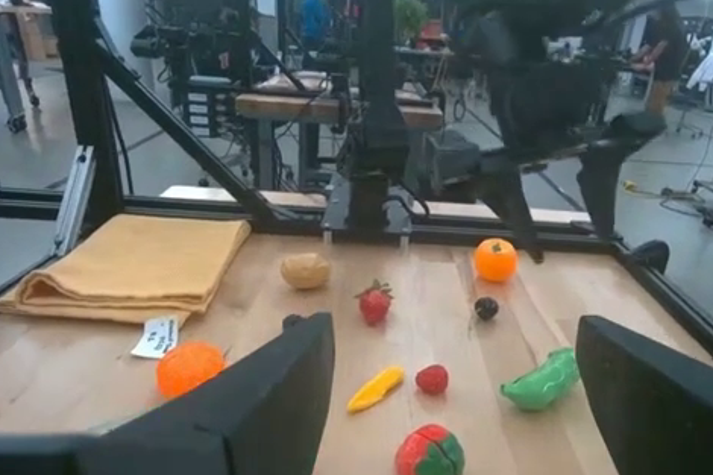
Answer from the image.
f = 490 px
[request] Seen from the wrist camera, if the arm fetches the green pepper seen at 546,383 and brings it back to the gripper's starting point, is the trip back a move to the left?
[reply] Yes
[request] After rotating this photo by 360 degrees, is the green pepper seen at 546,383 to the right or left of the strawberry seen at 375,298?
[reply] Right
